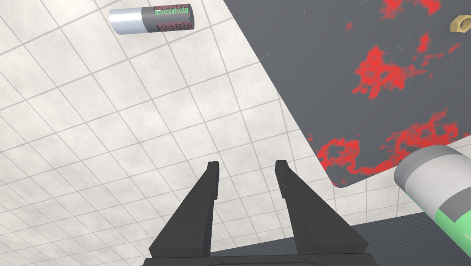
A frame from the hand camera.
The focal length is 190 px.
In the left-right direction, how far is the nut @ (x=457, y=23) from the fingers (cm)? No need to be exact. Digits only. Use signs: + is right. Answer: 14
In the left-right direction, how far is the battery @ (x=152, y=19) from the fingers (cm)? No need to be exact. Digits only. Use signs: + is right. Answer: -6
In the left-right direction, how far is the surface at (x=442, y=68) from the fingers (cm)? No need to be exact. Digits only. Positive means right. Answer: 15
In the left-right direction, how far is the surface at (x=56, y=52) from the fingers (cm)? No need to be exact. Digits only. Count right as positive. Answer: -14
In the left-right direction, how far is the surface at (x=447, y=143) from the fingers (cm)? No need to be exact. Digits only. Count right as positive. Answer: 19
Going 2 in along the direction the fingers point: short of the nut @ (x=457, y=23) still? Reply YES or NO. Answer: NO
